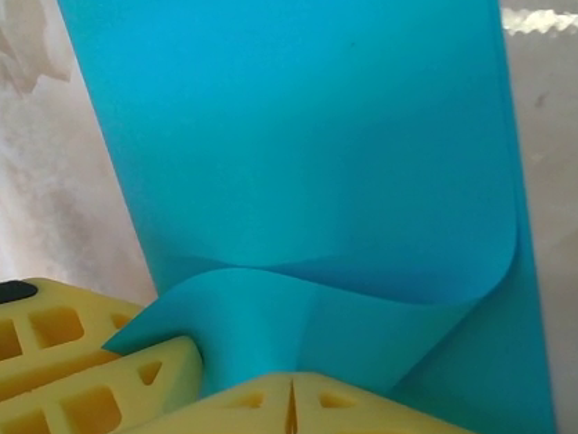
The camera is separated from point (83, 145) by 5.6 in.
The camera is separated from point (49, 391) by 4.1 in.
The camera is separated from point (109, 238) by 5.9 in.
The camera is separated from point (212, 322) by 4.7 in.
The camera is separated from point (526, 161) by 2.5 in.
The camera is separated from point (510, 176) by 2.5 in.
